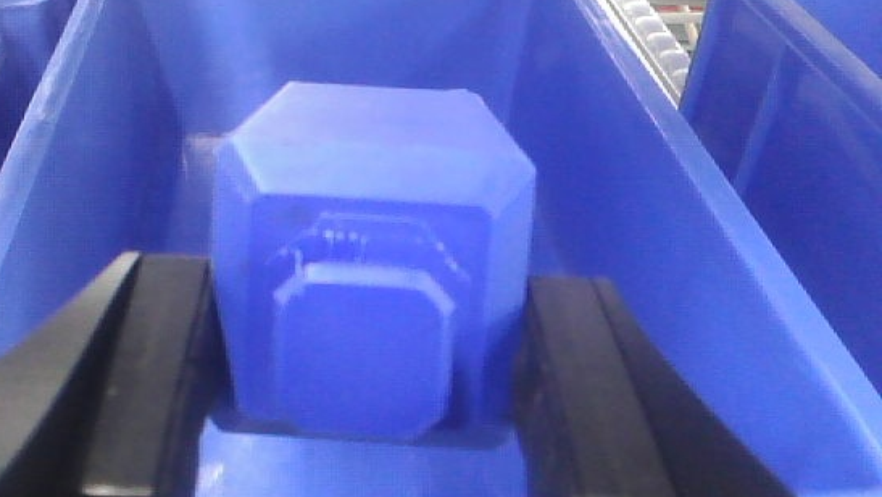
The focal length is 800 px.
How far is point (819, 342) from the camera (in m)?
0.304
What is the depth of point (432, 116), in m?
0.118
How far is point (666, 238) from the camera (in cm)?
40.8
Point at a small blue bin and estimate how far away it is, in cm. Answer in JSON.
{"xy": [782, 94], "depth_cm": 54.5}
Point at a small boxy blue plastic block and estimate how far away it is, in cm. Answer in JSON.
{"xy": [371, 234], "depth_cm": 9.7}
